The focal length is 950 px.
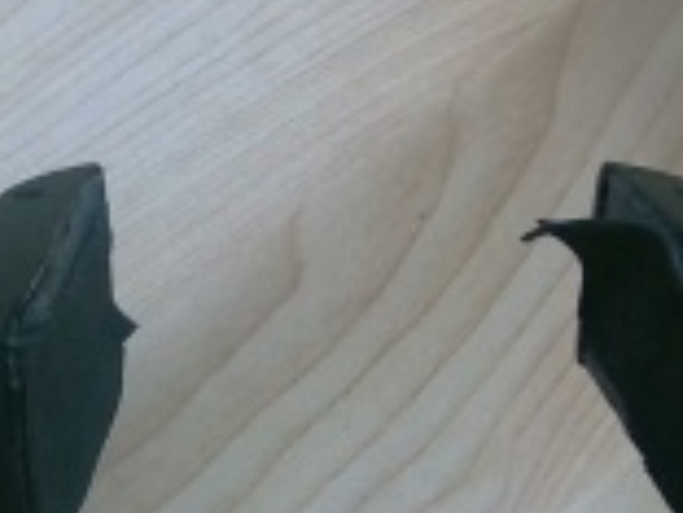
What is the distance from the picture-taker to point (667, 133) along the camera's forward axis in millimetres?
247

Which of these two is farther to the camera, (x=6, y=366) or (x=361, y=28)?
(x=361, y=28)

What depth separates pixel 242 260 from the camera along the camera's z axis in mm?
207

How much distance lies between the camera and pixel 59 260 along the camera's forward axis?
0.291 ft

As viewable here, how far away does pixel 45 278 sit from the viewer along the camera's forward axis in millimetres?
86

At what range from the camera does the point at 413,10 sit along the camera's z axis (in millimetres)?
241

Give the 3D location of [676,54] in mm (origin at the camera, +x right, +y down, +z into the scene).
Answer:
(88, -53, 257)

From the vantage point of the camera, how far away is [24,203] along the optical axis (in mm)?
99

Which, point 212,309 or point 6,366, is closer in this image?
point 6,366

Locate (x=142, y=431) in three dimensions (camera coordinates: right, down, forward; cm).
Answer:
(-4.0, 3.5, 18.9)

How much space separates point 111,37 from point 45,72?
1.8 centimetres

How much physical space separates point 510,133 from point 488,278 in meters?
0.039

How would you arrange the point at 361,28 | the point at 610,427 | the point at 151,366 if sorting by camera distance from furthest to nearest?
the point at 361,28, the point at 610,427, the point at 151,366

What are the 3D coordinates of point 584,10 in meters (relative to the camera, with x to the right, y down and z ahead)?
(0.064, -0.065, 0.254)

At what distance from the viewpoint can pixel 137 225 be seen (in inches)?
8.00

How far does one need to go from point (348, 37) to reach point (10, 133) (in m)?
0.084

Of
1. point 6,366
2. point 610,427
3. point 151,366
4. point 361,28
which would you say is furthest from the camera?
point 361,28

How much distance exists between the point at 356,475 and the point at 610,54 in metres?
0.130

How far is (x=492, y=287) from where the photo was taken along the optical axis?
8.62 inches

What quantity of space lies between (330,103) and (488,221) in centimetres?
4.6

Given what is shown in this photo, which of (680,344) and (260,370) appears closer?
(680,344)

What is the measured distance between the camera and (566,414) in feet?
0.697

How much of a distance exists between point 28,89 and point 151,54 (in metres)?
0.029
